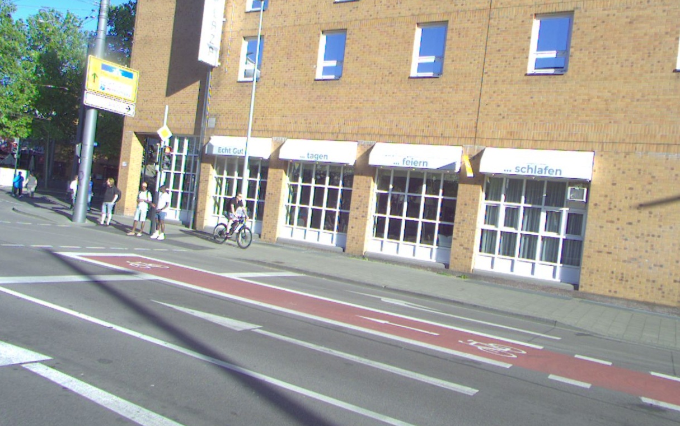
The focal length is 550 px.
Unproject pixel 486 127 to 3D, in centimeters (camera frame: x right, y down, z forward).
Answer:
(457, -255, 1720)

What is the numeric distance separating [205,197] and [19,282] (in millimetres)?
15271

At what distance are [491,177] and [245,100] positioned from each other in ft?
34.5

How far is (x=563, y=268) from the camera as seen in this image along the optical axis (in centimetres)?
1600

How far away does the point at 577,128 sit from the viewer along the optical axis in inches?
622

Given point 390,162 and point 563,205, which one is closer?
point 563,205

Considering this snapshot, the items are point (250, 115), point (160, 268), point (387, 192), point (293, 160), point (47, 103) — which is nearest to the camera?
point (160, 268)

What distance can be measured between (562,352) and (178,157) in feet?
67.1

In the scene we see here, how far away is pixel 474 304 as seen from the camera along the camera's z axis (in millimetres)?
12452

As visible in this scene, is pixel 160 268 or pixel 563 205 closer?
pixel 160 268

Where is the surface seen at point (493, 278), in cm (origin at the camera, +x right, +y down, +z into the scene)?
(466, 191, 1676)

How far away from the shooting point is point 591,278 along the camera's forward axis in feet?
50.5

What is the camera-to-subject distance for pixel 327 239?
2028 cm

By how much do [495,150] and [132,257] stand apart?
10.8 meters

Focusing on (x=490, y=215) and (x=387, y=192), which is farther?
(x=387, y=192)

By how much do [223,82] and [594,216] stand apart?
1518 centimetres

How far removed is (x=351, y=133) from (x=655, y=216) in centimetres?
987

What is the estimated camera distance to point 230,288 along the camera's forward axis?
33.8 ft

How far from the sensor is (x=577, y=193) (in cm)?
1554

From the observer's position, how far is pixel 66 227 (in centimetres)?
1968

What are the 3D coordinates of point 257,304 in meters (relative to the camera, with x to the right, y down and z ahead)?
(-1.37, 1.44, 9.08)

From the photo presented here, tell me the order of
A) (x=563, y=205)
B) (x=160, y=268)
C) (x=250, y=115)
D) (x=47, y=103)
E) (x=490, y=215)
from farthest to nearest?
(x=47, y=103), (x=250, y=115), (x=490, y=215), (x=563, y=205), (x=160, y=268)

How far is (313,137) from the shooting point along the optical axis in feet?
67.3
